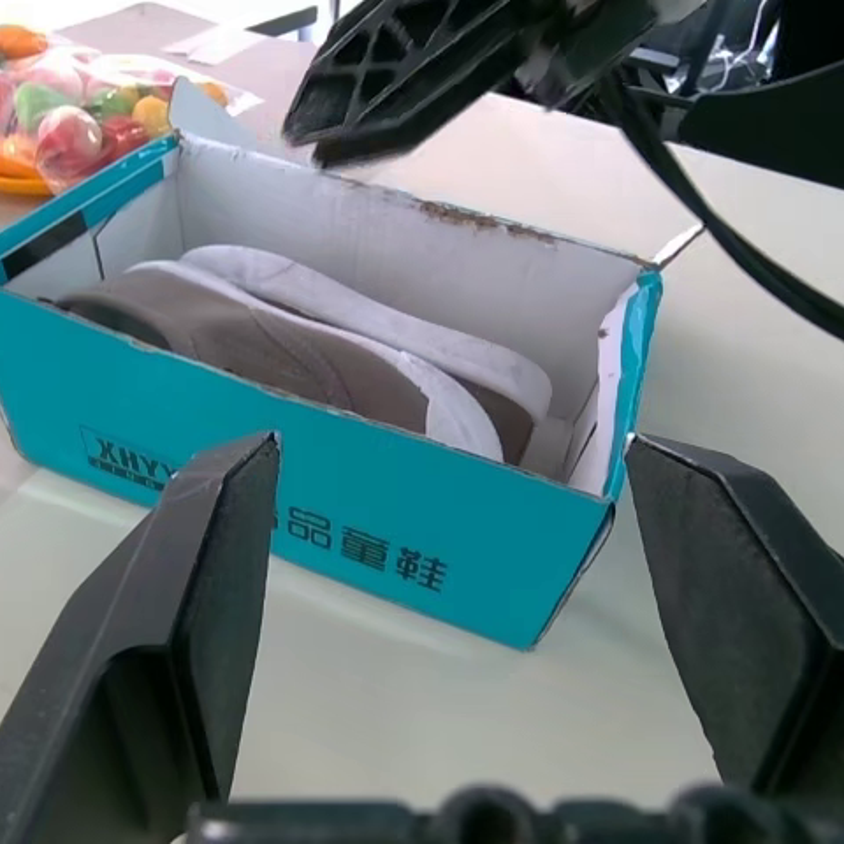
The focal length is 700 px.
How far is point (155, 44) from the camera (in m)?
0.66
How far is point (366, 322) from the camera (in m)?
0.26
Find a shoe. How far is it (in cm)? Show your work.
Location: (173, 306)
Endpoints: (105, 281), (487, 418)
Apparent size = sqrt((487 - 105)**2 + (418 - 281)**2) = 406 px
Real size ~ 13.9 cm
Distance = focal length * real size / apparent size = 700 * 13.9 / 406 = 24.0 cm
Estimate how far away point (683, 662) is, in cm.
8.4
